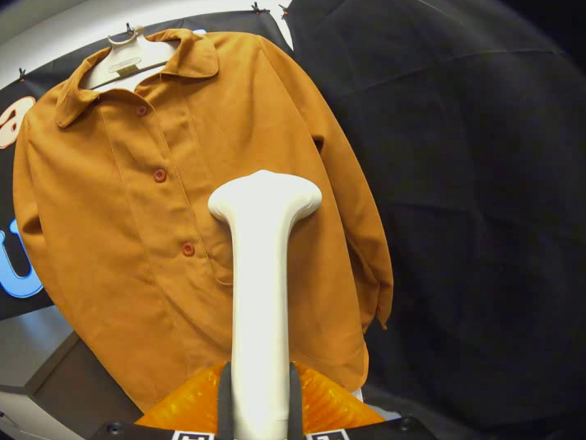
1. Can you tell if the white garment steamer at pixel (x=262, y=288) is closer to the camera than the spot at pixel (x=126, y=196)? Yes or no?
Yes.
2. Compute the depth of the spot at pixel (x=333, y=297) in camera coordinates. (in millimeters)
Roughly 311 mm.
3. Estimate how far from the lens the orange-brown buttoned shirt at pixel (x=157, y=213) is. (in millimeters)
Roughly 267 mm.
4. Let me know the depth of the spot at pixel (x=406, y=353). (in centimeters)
Roughly 75 cm.
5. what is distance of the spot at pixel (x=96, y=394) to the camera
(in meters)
Roughly 0.20 m.
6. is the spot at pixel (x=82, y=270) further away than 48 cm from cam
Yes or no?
No.
